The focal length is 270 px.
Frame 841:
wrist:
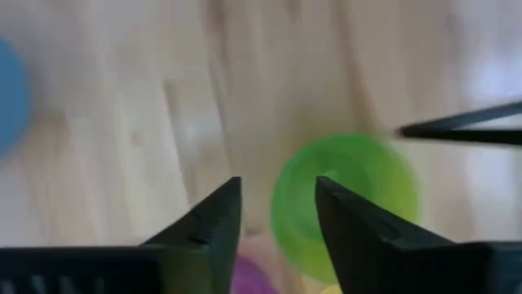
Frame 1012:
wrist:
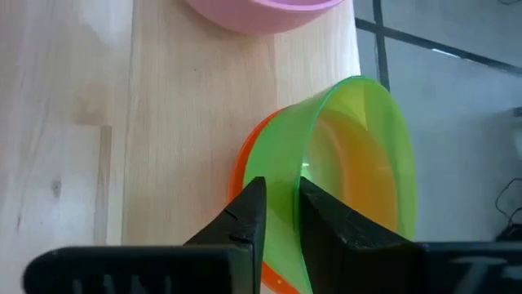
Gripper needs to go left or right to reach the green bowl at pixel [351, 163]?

right

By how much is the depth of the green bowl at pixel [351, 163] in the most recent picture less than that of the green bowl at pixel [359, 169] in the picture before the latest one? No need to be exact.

8 cm

